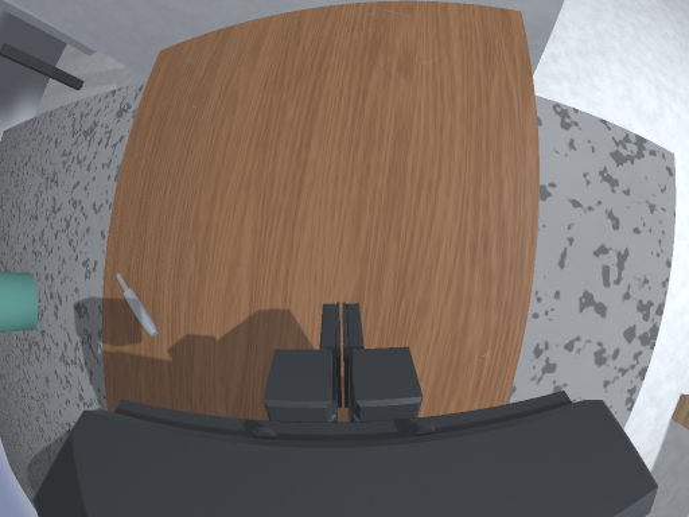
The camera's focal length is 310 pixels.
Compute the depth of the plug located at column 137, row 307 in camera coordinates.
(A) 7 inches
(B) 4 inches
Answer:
A
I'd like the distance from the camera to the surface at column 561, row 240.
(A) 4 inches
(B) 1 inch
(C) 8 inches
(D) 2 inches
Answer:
A
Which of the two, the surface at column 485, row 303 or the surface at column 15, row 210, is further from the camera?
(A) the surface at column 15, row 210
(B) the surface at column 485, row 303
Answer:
A
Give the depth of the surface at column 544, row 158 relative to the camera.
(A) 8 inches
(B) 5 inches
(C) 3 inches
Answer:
B
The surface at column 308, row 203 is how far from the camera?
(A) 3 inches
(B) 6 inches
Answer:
B
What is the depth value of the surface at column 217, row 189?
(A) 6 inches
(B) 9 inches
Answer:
A
